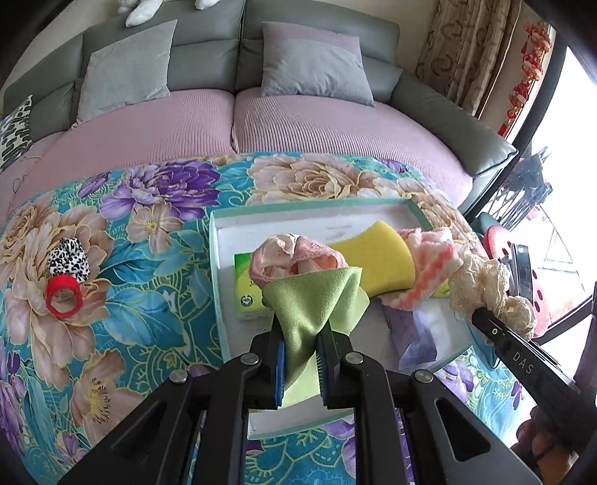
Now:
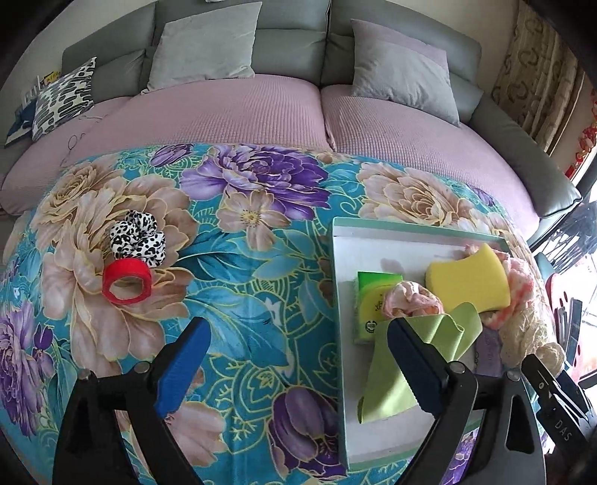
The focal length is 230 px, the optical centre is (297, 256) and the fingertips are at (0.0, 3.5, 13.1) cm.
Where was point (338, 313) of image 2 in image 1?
[216, 293]
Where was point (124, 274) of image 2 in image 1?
[58, 289]
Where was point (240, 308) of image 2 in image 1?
[145, 302]
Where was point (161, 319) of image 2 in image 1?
[91, 322]
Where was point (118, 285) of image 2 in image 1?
[59, 302]
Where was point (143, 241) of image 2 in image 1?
[69, 260]
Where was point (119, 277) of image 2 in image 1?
[55, 293]
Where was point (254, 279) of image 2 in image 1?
[155, 277]
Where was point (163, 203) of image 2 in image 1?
[88, 228]
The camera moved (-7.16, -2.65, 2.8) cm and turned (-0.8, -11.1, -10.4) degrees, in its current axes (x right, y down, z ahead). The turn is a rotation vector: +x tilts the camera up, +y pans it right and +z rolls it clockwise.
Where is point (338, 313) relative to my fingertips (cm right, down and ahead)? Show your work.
Same point in image 1: (216, 293)
Lens distortion: too large to triangulate
Depth ≈ 17.3 cm
Right of the camera ≈ 3.2 cm
Down from the camera ≈ 4.4 cm
From the fingertips = (right, down, depth) − fingertips = (3.2, 4.4, 17.3) − (0.0, 3.5, 13.1) = (3.2, 0.9, 4.2) cm
Between the fingers? no
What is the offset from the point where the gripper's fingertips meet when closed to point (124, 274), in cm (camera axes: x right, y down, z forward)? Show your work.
Same point in image 1: (58, 289)
Lens distortion: too large to triangulate
Depth ≈ 14.9 cm
Right of the camera ≈ -14.3 cm
Down from the camera ≈ 1.5 cm
From the fingertips = (right, down, depth) − fingertips = (-14.3, 1.5, 14.9) − (0.0, 3.5, 13.1) = (-14.3, -2.0, 1.8) cm
Between the fingers? no
